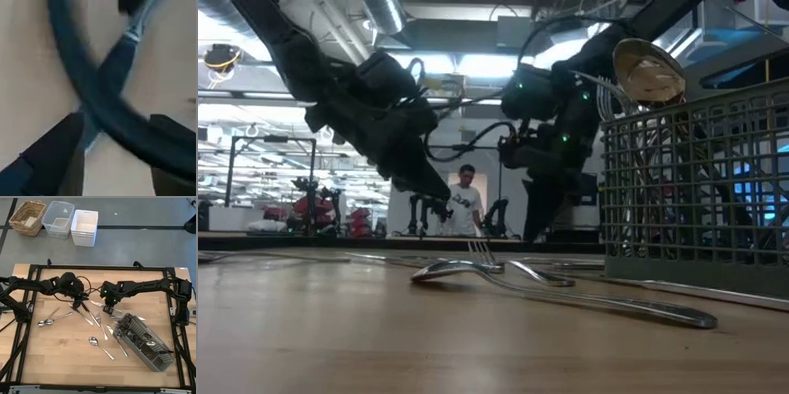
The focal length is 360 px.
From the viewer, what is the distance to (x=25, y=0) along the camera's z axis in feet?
0.77

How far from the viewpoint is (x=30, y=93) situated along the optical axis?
0.670 feet

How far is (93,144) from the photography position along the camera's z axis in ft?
0.65

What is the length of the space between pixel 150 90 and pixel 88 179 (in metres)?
0.07

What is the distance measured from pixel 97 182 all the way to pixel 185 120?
0.07 m

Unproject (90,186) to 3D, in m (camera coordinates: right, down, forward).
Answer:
(-0.004, 0.044, 0.187)

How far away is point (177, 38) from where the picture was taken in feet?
0.80

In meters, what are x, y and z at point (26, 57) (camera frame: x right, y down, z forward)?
(-0.044, -0.025, 0.215)

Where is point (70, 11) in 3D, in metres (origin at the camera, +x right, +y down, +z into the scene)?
(-0.019, -0.058, 0.238)

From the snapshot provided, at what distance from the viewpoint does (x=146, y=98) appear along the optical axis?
0.22m

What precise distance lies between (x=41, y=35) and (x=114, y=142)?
0.08m

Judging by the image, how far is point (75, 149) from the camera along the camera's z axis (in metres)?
0.09

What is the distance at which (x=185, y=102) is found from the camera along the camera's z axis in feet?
0.72

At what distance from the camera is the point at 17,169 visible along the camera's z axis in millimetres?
71

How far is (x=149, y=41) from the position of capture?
239 mm
